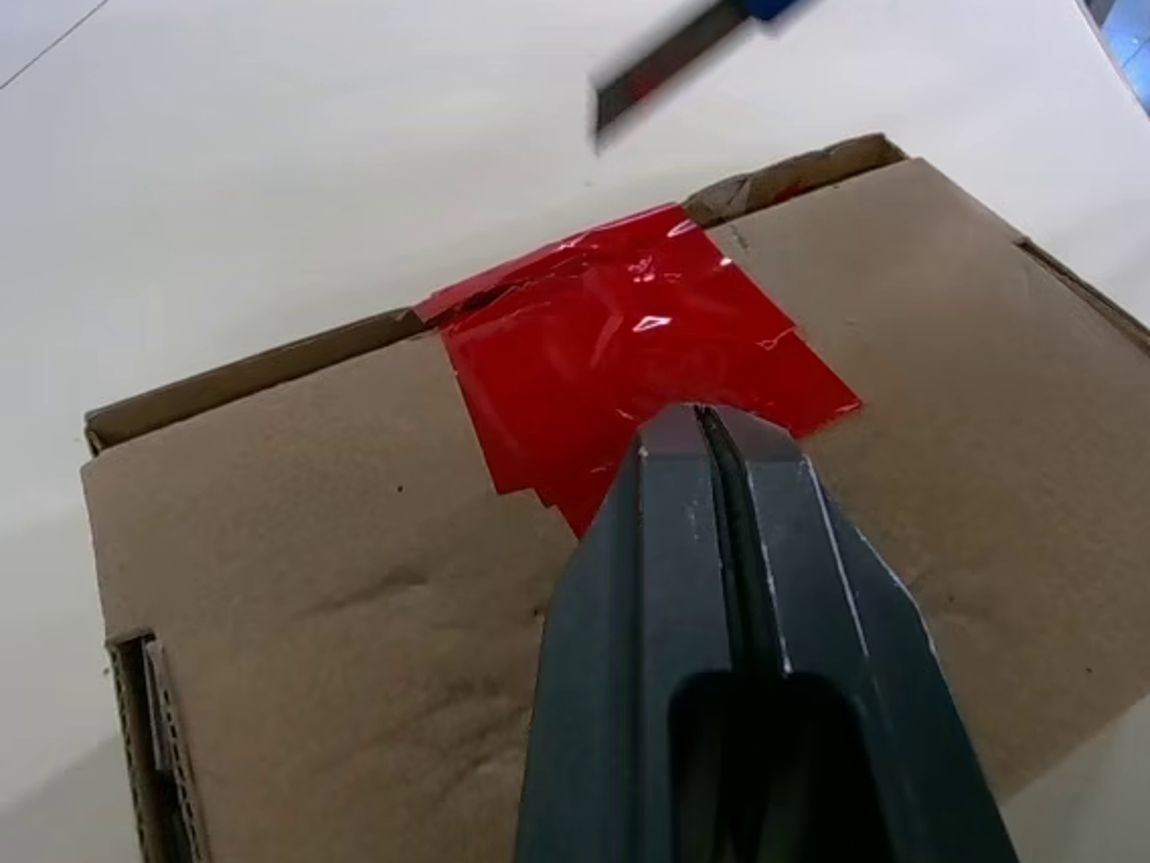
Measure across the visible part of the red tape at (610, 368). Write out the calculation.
Physical size: about 5.1 cm
Endpoints: (476, 429), (768, 298)
Size in the image = sqrt((768 - 476)^2 + (429 - 298)^2) = 320 px
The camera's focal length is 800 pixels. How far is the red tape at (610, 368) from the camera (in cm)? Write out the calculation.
Distance = focal length * physical size / size in the image = 800 * 5.1 / 320 = 12.7 cm
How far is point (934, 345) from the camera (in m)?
0.13
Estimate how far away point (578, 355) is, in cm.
12.1
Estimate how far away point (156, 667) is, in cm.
8.9
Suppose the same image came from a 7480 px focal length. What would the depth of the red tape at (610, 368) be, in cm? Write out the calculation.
Distance = focal length * physical size / size in the image = 7480 * 5.1 / 320 = 119.2 cm
